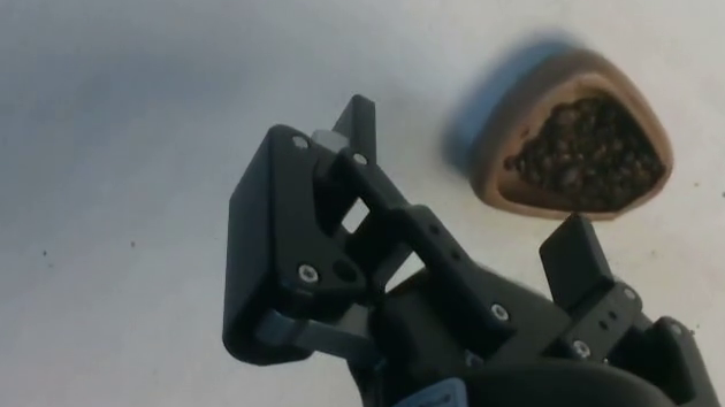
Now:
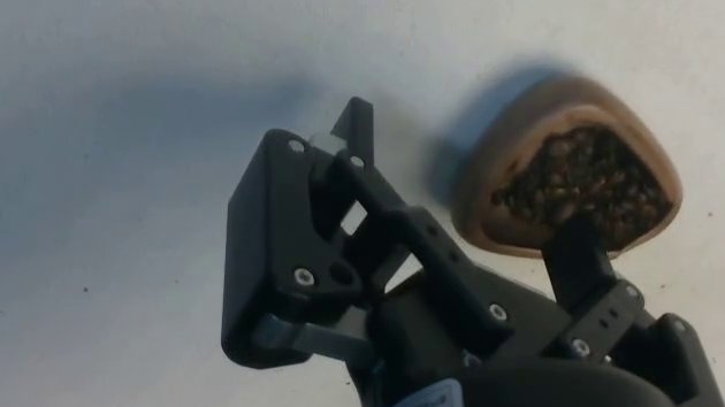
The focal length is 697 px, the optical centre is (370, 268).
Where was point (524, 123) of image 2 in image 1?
[536, 92]
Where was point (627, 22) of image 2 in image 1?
[629, 2]
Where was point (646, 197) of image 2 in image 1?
[641, 163]
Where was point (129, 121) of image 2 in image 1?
[181, 85]
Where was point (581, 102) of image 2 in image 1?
[588, 72]
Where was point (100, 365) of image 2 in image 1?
[134, 322]
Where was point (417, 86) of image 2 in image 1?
[441, 57]
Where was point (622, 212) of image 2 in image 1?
[619, 177]
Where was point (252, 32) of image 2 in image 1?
[298, 4]
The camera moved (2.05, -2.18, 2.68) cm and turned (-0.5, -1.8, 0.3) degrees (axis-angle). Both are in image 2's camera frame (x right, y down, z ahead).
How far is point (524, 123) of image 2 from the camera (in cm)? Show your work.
Match in image 1: (536, 92)
Lens distortion: small
With the camera's turn undone = (536, 92) rotated by (0.5, 1.8, -0.3) degrees = (559, 83)
Shift in y = 83 - 123 = -40 px
Pixels from centre = 83 - 268 = -185 px
Depth = (focal length * move down - pixels from centre * move ahead) / shift = (697 * (-2.18) - (-185) * 2.68) / (-40) = (-1519.46 - (-495.8)) / (-40) = -1023.66 / (-40) = 25.6 cm
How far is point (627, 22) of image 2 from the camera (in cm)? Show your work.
Match in image 1: (629, 2)
Lens distortion: small
With the camera's turn undone = (629, 2) rotated by (0.5, 1.8, -0.3) degrees = (654, -10)
Shift in y = -10 - 22 = -32 px
Pixels from centre = -10 - 268 = -278 px
Depth = (focal length * move down - pixels from centre * move ahead) / shift = (697 * (-2.18) - (-278) * 2.68) / (-32) = (-1519.46 - (-745.04)) / (-32) = -774.42 / (-32) = 24.2 cm
